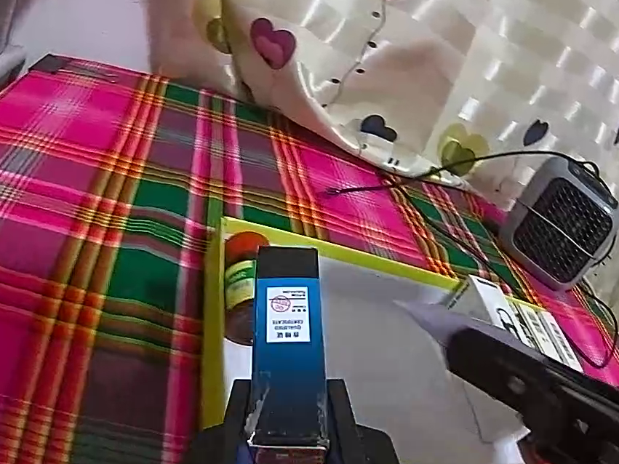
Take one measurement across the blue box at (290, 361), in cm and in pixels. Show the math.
Physical size: about 1.6 cm
Edges: (253, 361), (324, 361)
Apparent size = 324 - 253 = 71 px
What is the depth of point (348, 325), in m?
0.260
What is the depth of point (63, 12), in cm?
38.2
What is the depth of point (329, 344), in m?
0.243
